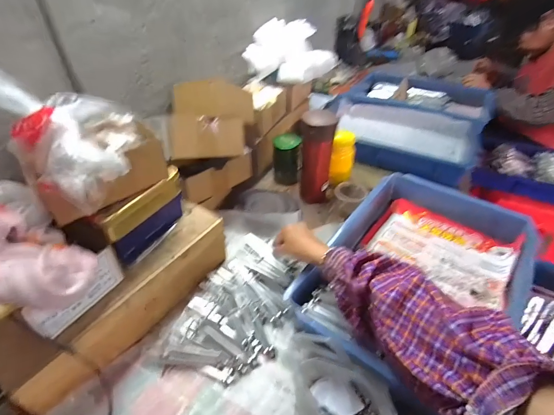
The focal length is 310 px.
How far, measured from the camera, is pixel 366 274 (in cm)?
38.5

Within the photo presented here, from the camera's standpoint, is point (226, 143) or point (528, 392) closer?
point (528, 392)

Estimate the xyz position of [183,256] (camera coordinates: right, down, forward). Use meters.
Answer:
(-0.150, 0.078, 0.500)

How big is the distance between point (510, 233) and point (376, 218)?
9.73 inches

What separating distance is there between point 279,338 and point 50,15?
546mm

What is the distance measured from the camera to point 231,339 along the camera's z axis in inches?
18.68

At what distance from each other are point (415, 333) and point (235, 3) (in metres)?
0.736

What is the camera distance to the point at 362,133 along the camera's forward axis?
1027 millimetres

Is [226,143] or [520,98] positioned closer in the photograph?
[226,143]

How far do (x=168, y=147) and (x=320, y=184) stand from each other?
1.110ft

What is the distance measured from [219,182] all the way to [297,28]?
54.1cm

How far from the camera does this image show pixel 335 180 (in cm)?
75.7

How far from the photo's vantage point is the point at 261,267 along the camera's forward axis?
0.565 m

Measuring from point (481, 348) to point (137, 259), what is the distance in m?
0.447

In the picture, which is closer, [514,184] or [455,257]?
[455,257]

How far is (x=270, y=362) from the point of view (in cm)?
46.5

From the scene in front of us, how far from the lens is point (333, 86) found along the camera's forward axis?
4.066 ft

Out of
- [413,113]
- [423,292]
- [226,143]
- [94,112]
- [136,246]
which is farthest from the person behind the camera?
[413,113]

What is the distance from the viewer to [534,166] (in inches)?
40.96

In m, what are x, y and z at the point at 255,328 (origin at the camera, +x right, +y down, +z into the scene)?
(-0.035, 0.191, 0.491)

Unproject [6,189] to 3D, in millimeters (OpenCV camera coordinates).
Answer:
(-354, -24, 407)

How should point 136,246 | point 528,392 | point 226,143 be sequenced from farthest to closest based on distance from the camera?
point 226,143 → point 136,246 → point 528,392

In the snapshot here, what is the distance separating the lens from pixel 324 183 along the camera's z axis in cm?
70.7
